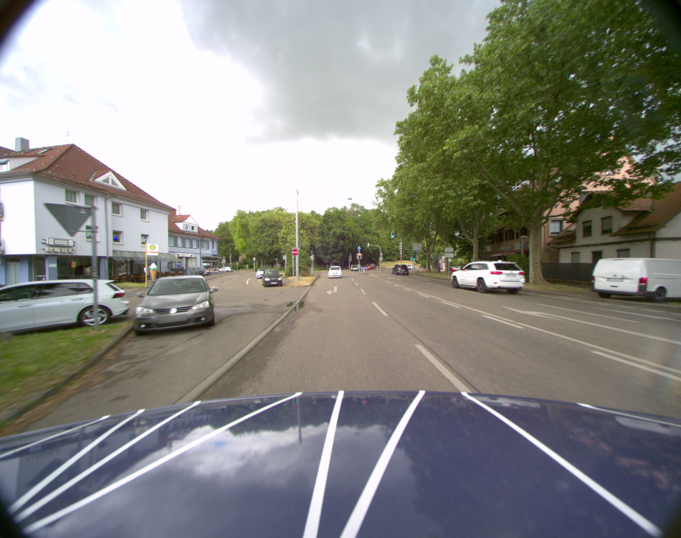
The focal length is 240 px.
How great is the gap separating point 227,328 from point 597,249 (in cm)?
2733

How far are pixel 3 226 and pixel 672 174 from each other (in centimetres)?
4581

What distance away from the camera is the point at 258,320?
813cm

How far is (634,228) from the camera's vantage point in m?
16.4

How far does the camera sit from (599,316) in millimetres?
7396

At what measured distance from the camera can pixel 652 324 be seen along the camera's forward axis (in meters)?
6.49

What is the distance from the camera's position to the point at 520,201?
18431 millimetres

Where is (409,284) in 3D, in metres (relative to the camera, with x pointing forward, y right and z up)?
(18.88, 5.38, -1.05)

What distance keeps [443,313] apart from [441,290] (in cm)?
755

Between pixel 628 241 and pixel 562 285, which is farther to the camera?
pixel 562 285

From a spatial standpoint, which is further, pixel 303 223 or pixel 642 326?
pixel 303 223

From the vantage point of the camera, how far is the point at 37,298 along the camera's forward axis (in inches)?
253

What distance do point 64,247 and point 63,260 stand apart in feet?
20.2

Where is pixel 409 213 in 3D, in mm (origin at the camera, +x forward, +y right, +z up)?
(26009, 7315, 6274)

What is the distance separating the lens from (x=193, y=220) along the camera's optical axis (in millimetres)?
43355

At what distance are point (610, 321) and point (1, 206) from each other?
118 ft

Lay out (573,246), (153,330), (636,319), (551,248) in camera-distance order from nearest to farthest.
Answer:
(153,330) → (636,319) → (573,246) → (551,248)

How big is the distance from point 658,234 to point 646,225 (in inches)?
30.4

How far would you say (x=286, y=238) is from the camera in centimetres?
4045

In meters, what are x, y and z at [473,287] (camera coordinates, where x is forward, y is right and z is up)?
(13.75, 7.59, -0.91)

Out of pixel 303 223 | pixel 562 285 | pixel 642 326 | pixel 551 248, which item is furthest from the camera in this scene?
pixel 303 223

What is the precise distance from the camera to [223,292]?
58.0ft

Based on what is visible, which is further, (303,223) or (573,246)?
(303,223)
